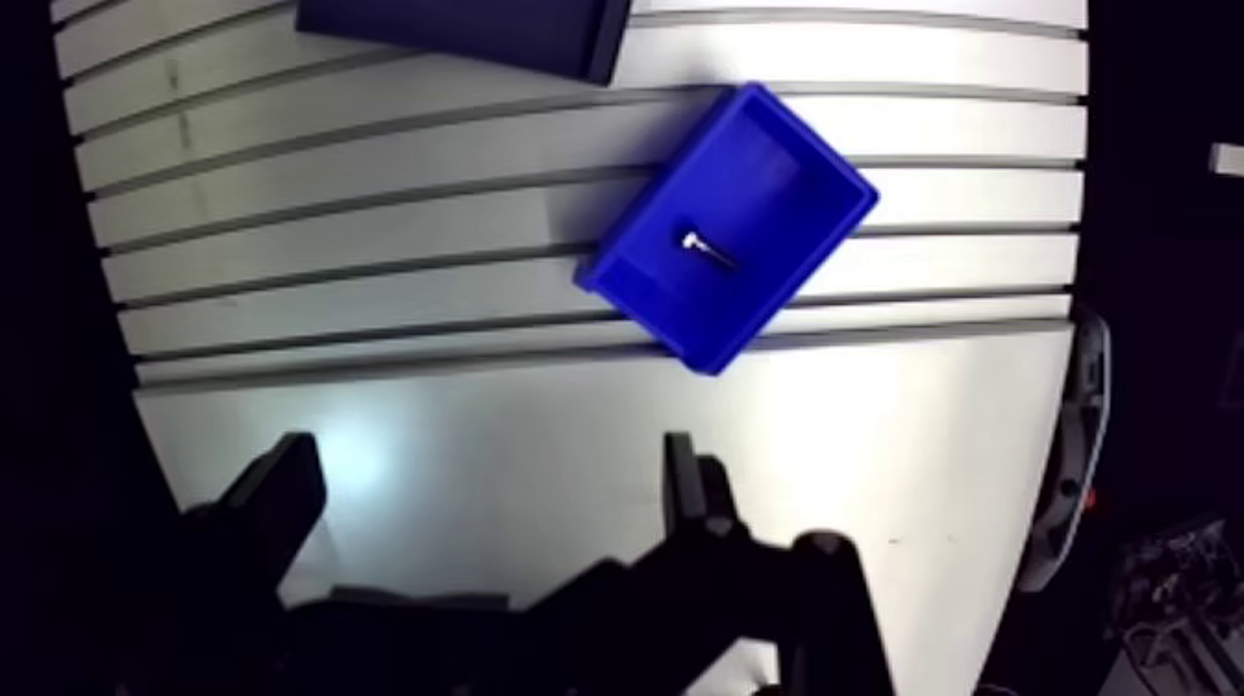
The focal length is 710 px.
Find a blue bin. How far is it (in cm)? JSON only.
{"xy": [758, 189], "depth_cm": 45.6}
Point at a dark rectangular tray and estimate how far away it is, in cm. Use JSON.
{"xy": [554, 37], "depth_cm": 41.1}
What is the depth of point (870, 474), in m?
0.541
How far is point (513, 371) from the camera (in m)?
0.508
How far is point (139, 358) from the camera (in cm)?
52.5
